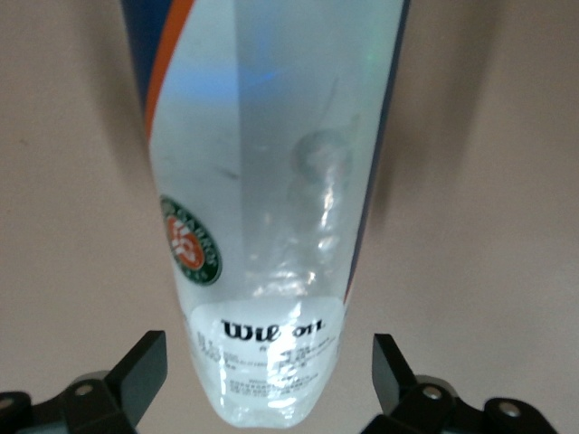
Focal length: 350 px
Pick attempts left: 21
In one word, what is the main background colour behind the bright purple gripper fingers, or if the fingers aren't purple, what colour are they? Black
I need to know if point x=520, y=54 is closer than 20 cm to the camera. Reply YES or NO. YES
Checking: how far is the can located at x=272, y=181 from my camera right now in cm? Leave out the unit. 8.3
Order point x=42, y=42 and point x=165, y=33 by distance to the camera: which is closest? point x=165, y=33
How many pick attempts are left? There are 21 pick attempts left.
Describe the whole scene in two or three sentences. A translucent plastic container with Wilson branding, a green and orange emblem, and dark blue and orange trim is seen against a plain beige surface. Two black gripper fingers with visible bolts reach in from the lower corners. The picture is slightly blurry, with soft shadows around the container.
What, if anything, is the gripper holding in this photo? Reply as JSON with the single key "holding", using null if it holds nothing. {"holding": null}
